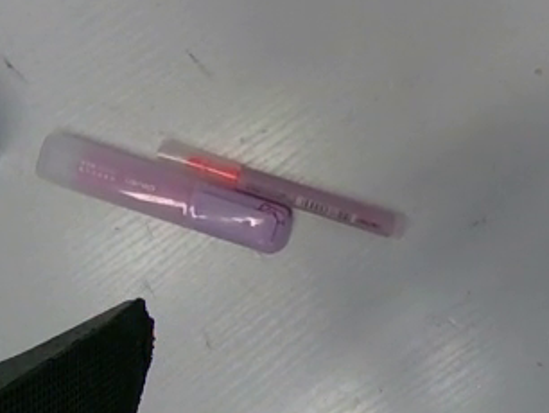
In the real world, how wide is the magenta marker located at (95,169)? Give it in millimeters. Leave out the unit.
25
How far does the magenta marker located at (95,169) extend at its longest? Give it in millimeters. Leave out the unit.
122
Find the distance between the pale pink slim pen located at (210,166) and the camera. Give it in millimeters. Leave out the unit.
328
